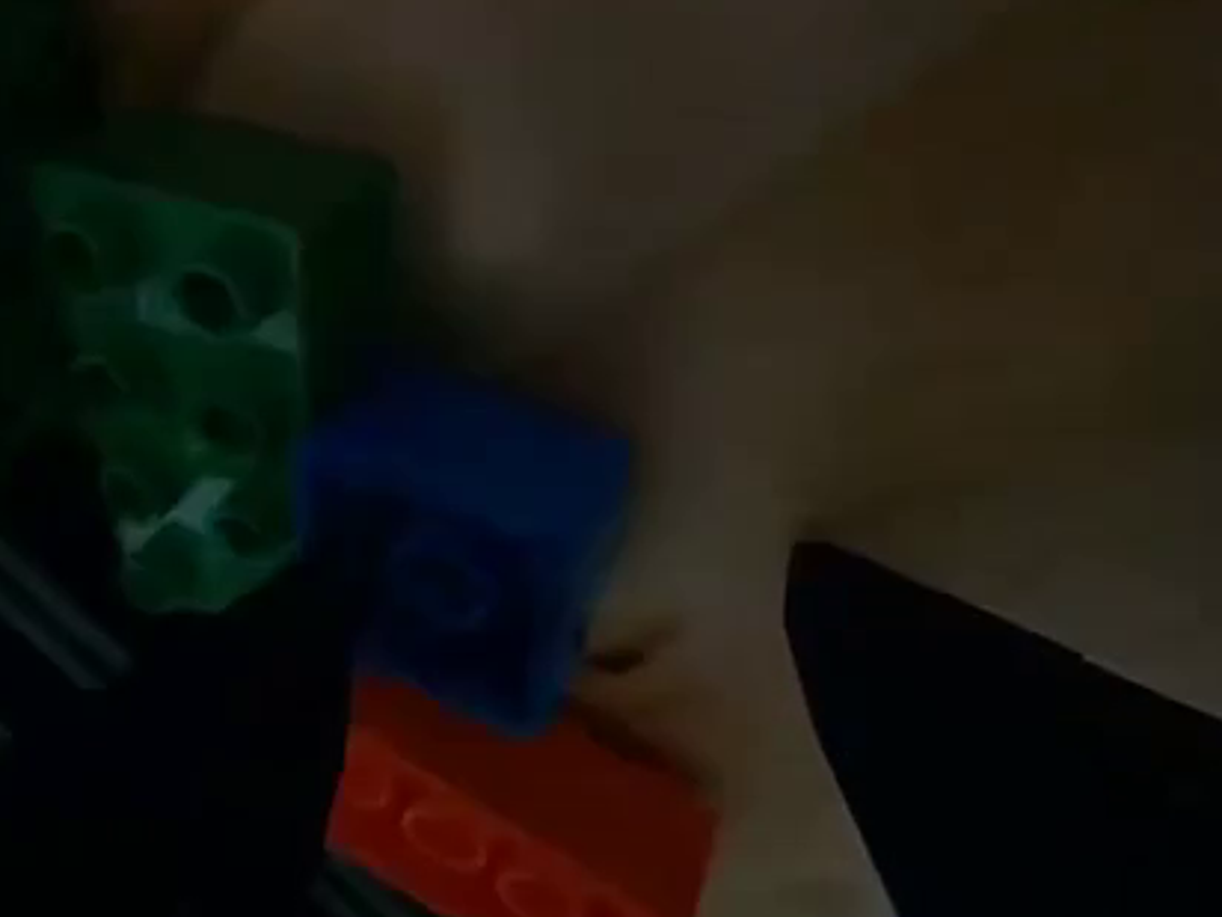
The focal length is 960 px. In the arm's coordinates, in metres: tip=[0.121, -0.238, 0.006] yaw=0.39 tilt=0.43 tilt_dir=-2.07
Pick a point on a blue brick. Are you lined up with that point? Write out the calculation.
Blue brick: at (464, 550)
Spot straight below the gripper: (581, 579)
Error right in the image: about -0.010 m
Error up in the image: about 0.010 m
Image right, in the arm's axes = (cos(yaw), sin(yaw)) = (cos(0.39), sin(0.39)) = (0.925, 0.380)
Image up, in the arm's axes = (-sin(yaw), cos(yaw)) = (-0.380, 0.925)
Move = error right * image right + error up * image up = -0.010 * (0.925, 0.380) + 0.010 * (-0.380, 0.925) = (-0.013, 0.005) m
New position = tip + move = (0.121, -0.238) + (-0.013, 0.005) = (0.108, -0.233) m
Distance to move = sqrt((-0.013)^2 + 0.005^2) = 0.014 m
Lined up (within 0.02 m)? 0.014 < 0.02, so yes
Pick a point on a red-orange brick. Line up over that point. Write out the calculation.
Red-orange brick: at (517, 817)
Spot straight below the gripper: (581, 579)
Error right in the image: about -0.004 m
Error up in the image: about -0.039 m
Image right, in the arm's axes = (cos(yaw), sin(yaw)) = (cos(0.39), sin(0.39)) = (0.925, 0.380)
Image up, in the arm's axes = (-sin(yaw), cos(yaw)) = (-0.380, 0.925)
Move = error right * image right + error up * image up = -0.004 * (0.925, 0.380) + (-0.039) * (-0.380, 0.925) = (0.011, -0.038) m
New position = tip + move = (0.121, -0.238) + (0.011, -0.038) = (0.132, -0.276) m
Distance to move = sqrt(0.011^2 + (-0.038)^2) = 0.040 m
Lined up to begin with (within 0.02 m)? 0.040 >= 0.02, so no
